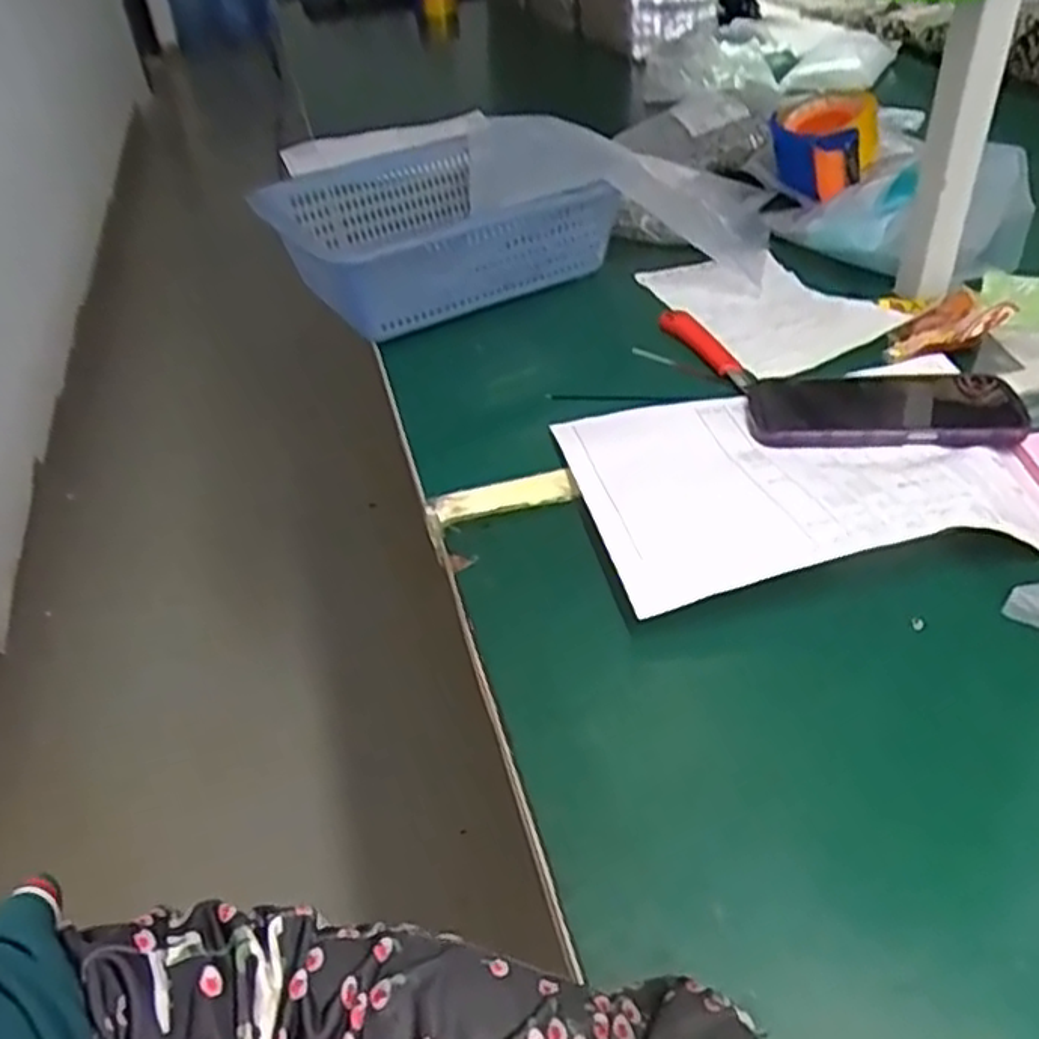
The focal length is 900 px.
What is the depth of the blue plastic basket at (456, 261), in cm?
81.2
